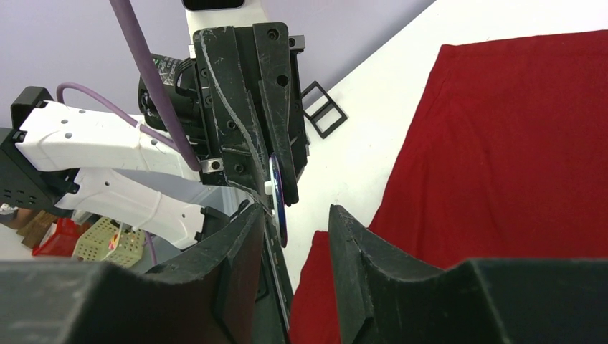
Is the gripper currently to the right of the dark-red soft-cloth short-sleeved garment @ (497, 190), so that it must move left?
No.
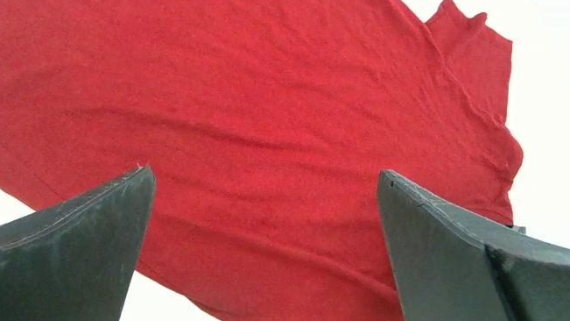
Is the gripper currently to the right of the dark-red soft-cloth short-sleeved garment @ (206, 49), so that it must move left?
Yes.
